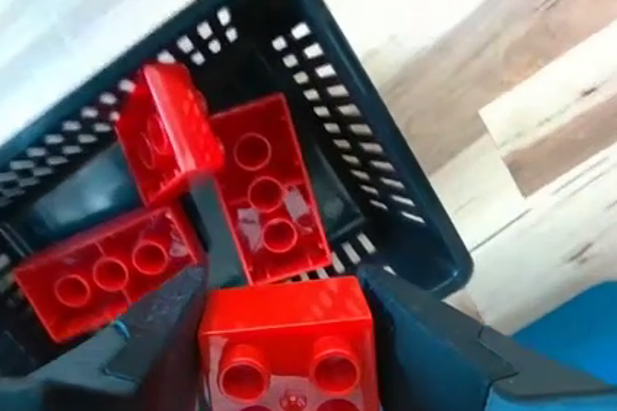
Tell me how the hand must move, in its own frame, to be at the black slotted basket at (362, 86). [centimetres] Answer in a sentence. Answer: Head 2.1 cm to the right, 4.2 cm up and 3.4 cm forward.
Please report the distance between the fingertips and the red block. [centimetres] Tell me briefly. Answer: 2.7 cm from the fingertips.
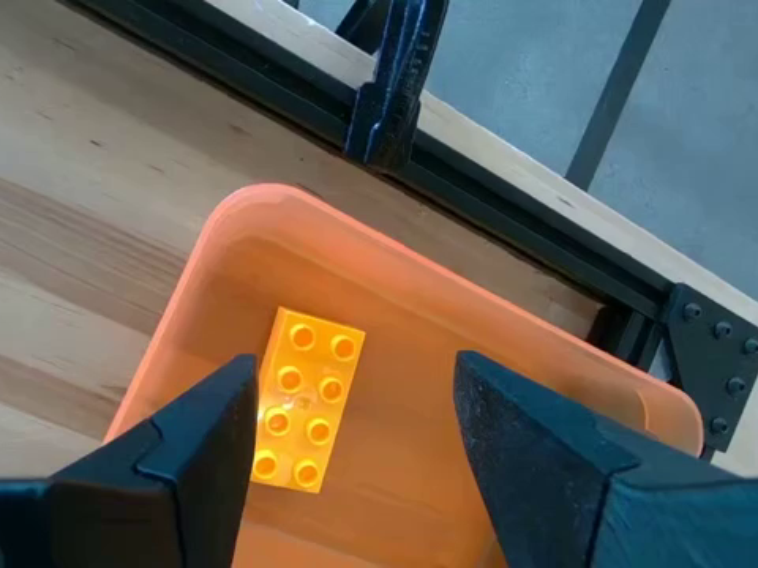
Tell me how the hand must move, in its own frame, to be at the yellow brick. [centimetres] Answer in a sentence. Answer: Head 1.3 cm to the left, 5.1 cm down and 6.6 cm forward.
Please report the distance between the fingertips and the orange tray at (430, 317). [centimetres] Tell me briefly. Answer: 11.9 cm from the fingertips.
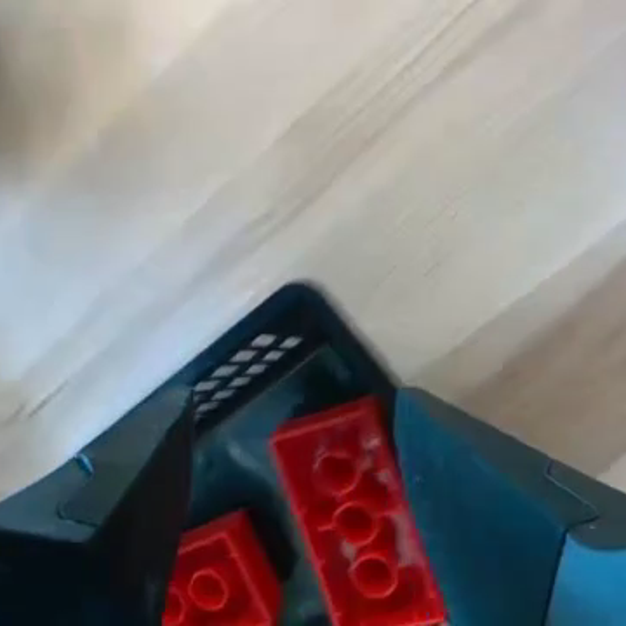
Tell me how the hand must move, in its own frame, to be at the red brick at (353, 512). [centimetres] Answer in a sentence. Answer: Head 2.0 cm to the right, 5.6 cm down and 4.1 cm forward.
